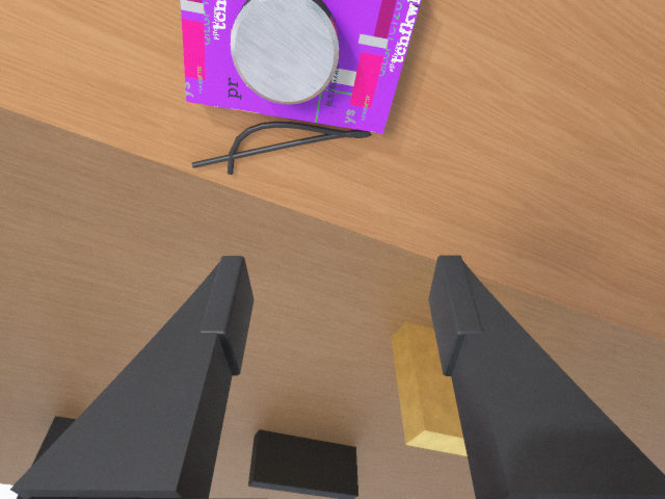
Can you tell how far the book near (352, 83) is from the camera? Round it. 38 cm
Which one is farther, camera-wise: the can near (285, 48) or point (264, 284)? point (264, 284)
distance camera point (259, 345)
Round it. 216 cm
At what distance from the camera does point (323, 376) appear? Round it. 238 cm
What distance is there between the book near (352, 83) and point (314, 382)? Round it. 224 cm
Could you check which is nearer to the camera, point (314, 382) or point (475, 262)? point (475, 262)
